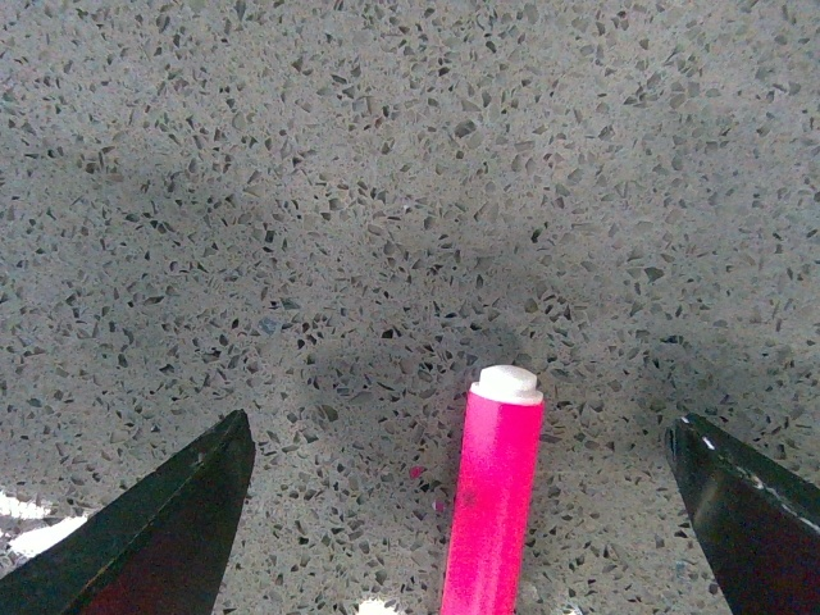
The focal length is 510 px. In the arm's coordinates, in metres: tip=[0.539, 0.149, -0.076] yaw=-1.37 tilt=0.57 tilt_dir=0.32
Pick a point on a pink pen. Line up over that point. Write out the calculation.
Pink pen: pixel (505, 402)
Going straight down, the gripper lands at: (450, 417)
Error right in the picture ≈ 0.011 m
Error up in the picture ≈ 0.005 m
Picture right, in the arm's axes = (cos(yaw), sin(yaw)) = (cos(-1.37), sin(-1.37)) = (0.199, -0.980)
Picture up, in the arm's axes = (-sin(yaw), cos(yaw)) = (0.980, 0.199)
Move = error right × picture right + error up × picture up = 0.011 × (0.199, -0.980) + 0.005 × (0.980, 0.199) = (0.007, -0.010) m
Target = tip + move = (0.539, 0.149) + (0.007, -0.010) = (0.546, 0.139) m
Length of the move = √(0.007² + (-0.010)²) = 0.012 m
Lined up already (within 0.02 m)? 0.012 < 0.02, so yes
